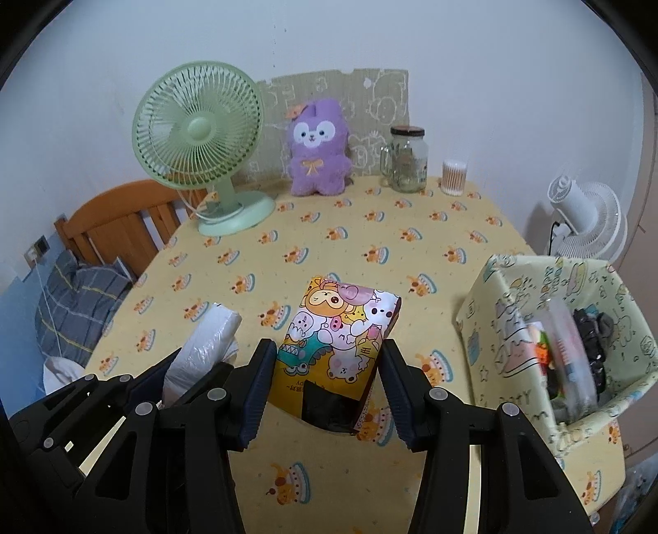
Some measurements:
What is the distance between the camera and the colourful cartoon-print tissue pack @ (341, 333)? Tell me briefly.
Maybe 0.117 m.
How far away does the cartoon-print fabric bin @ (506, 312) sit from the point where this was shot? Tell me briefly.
0.141 m.
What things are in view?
Fans, purple plush toy, glass jar, cartoon-print pack, fabric bin, chair
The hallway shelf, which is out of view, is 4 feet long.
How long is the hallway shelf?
4 feet
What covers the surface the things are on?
A yellow patterned tablecloth
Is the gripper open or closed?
Open
